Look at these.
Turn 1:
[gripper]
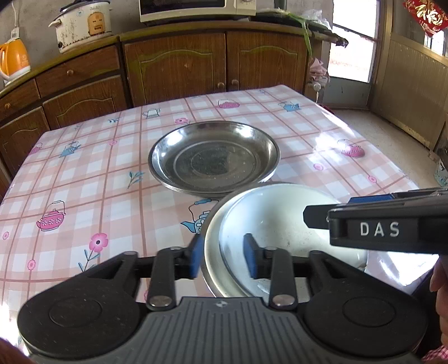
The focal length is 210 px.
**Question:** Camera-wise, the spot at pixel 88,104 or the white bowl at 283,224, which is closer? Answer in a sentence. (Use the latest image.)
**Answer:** The white bowl at 283,224 sits closer.

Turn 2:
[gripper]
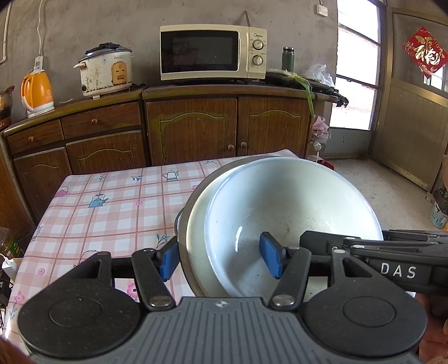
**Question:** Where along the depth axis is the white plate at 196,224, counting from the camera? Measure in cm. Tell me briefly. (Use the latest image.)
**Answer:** Approximately 12 cm.

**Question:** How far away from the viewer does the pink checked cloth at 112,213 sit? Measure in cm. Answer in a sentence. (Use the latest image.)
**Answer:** Its depth is about 47 cm.

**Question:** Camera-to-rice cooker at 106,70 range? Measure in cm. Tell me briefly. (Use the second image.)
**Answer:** Roughly 69 cm.

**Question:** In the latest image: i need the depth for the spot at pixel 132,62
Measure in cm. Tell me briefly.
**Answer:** Estimated at 95 cm.

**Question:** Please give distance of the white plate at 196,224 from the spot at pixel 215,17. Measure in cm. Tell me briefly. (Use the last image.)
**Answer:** 130 cm

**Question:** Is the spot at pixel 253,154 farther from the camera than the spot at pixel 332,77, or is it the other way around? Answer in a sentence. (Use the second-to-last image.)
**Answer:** The spot at pixel 332,77 is further.

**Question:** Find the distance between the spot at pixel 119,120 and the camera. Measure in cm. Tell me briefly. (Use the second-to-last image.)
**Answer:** Somewhere near 49 cm.

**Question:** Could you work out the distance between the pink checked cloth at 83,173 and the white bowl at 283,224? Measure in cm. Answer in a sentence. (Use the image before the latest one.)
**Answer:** My estimate is 36 cm.

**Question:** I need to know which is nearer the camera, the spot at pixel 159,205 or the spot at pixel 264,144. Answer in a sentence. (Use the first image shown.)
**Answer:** It looks like the spot at pixel 159,205 is nearer.

